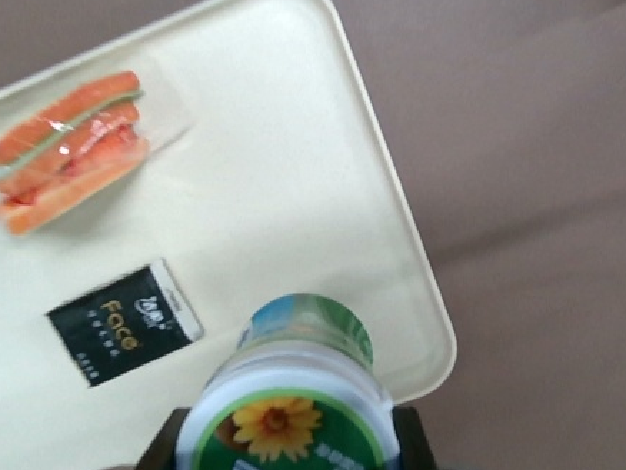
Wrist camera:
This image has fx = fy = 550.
- hey which is further back, the spot at (x=79, y=393) or the green-rimmed lid at pixel (x=289, y=467)
= spot at (x=79, y=393)
- What's the z-distance of the spot at (x=55, y=162) from the camera in m?
= 0.268
- camera-to-spot at (x=256, y=63) minus camera-to-spot at (x=56, y=210) in m?
= 0.047
